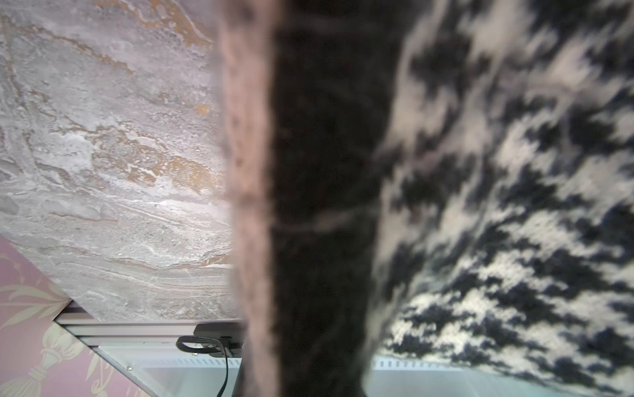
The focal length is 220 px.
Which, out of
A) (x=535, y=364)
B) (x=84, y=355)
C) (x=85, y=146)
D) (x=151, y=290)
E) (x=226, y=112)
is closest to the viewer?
(x=535, y=364)

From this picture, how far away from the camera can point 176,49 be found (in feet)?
0.436

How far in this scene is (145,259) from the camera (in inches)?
9.25

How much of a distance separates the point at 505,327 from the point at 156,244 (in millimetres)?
271

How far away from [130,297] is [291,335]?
1.045ft

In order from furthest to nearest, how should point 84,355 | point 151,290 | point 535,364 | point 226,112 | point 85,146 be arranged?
point 84,355 > point 151,290 > point 85,146 > point 226,112 > point 535,364

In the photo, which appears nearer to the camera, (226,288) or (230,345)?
(226,288)

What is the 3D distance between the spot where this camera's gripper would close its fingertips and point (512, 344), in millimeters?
86

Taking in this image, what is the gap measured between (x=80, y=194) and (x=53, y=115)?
0.219 ft

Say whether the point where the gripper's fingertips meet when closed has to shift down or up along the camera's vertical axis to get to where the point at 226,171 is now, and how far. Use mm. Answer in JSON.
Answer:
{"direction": "up", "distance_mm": 67}

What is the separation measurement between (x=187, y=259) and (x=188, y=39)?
187 millimetres

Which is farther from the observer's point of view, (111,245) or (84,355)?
(84,355)

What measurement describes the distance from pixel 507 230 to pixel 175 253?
26.2 cm

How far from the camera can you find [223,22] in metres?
0.123

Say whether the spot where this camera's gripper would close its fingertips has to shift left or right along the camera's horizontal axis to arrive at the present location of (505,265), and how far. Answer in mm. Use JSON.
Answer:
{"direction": "right", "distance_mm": 73}

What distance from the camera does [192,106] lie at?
0.149 meters

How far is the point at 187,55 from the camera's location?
0.134m

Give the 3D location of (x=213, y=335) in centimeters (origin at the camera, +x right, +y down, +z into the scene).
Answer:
(-13.1, 17.0, 28.8)

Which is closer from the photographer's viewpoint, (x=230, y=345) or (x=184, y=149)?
(x=184, y=149)

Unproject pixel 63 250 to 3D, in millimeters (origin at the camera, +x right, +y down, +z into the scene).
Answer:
(-266, 55, 235)

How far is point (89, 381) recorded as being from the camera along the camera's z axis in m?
0.356

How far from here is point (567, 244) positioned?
9.0 cm

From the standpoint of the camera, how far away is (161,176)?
17.9 cm

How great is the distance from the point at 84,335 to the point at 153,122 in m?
0.394

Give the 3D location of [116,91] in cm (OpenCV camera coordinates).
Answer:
(-13.1, -6.4, 14.7)

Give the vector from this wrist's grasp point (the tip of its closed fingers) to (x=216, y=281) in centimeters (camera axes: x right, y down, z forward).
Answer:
(-10.9, 3.9, 15.1)

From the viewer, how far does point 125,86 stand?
145 millimetres
